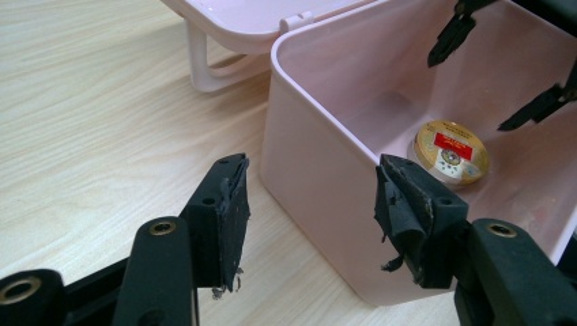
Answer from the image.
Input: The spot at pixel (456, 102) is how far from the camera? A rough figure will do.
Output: Approx. 30 centimetres.
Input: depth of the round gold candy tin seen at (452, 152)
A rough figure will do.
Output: Approx. 27 centimetres.
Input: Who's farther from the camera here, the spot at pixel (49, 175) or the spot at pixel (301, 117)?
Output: The spot at pixel (49, 175).
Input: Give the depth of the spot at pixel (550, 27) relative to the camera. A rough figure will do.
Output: Approx. 22 centimetres.
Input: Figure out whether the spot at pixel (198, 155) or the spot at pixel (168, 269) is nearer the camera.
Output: The spot at pixel (168, 269).
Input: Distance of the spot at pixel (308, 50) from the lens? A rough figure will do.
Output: Approx. 19 centimetres.
